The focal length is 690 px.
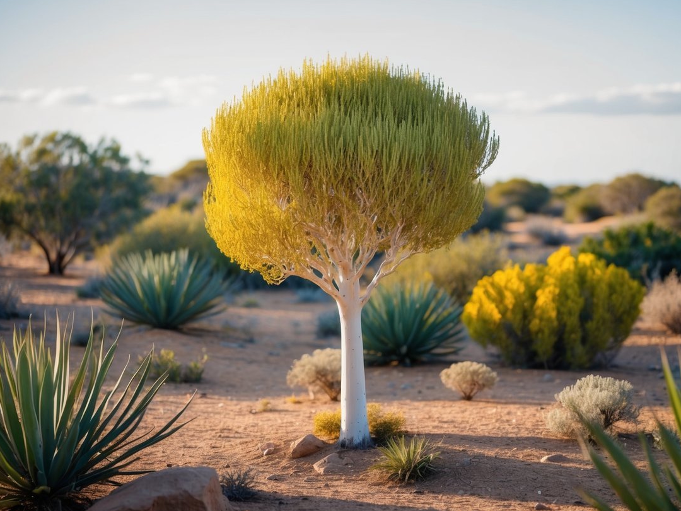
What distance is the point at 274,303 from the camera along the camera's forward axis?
20290 mm

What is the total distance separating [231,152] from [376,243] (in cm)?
140

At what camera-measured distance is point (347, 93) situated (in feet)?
18.9

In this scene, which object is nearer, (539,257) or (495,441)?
(495,441)

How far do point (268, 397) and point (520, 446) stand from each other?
13.7 feet

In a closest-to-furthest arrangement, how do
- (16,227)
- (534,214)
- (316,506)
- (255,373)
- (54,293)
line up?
(316,506)
(255,373)
(54,293)
(16,227)
(534,214)

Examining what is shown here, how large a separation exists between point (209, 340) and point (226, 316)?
3.13 m

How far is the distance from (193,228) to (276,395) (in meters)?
13.0

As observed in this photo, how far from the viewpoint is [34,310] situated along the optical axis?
46.1ft

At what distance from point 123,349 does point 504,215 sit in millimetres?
28199

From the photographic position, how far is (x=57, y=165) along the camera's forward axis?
72.3 feet

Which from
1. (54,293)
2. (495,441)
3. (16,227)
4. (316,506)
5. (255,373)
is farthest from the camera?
(16,227)

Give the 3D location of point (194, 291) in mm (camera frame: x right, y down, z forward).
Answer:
(-2847, 695, 13483)

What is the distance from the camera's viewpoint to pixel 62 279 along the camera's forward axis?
21066 millimetres

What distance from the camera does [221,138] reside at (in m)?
5.72

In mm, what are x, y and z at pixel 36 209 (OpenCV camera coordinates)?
(-9231, -1410, 21082)

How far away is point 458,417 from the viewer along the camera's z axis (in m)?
7.80

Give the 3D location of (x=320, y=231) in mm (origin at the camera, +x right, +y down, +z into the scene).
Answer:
(-169, -195, 5683)

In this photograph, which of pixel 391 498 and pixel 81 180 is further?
pixel 81 180

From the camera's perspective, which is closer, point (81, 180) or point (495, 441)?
point (495, 441)

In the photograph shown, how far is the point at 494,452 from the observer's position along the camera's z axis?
622 centimetres

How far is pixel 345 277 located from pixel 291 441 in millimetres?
1833

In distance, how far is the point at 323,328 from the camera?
1478 centimetres
